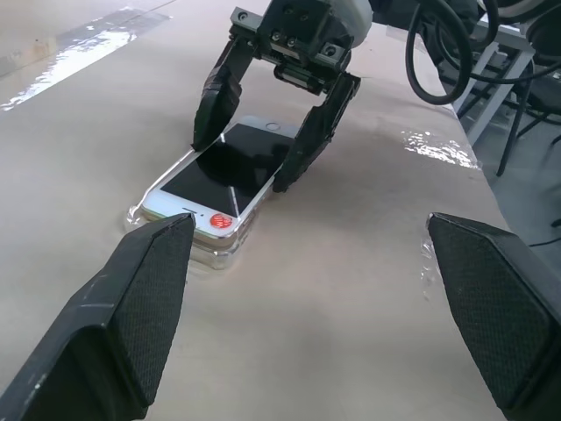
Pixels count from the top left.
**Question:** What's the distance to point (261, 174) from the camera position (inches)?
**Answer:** around 8.2 inches

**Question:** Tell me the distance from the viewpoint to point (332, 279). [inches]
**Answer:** around 6.4 inches

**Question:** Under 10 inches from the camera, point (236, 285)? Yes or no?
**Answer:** yes

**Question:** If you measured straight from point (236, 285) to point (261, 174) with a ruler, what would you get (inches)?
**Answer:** around 3.2 inches

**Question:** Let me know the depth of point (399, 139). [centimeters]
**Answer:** around 28.6 centimeters

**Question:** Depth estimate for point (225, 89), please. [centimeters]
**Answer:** around 21.6 centimeters

